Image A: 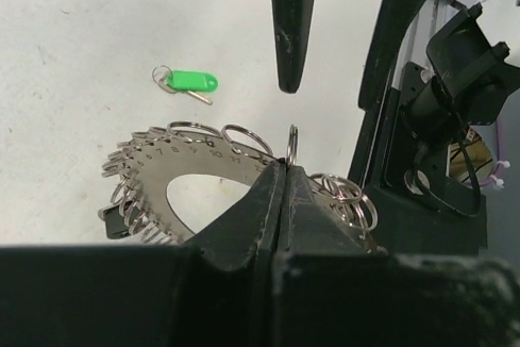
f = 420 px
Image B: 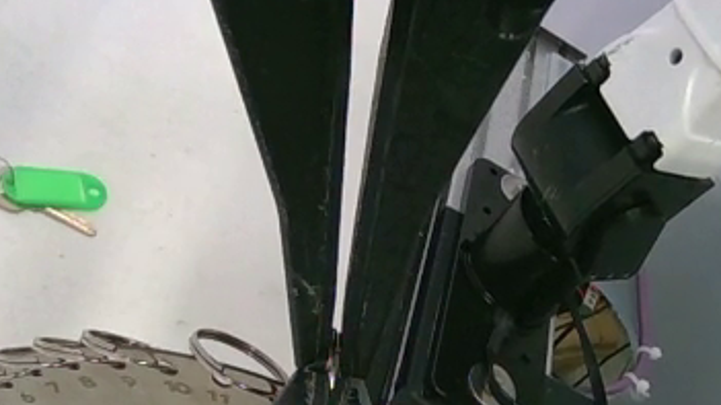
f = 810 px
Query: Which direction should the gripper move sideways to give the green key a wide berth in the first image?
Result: Right
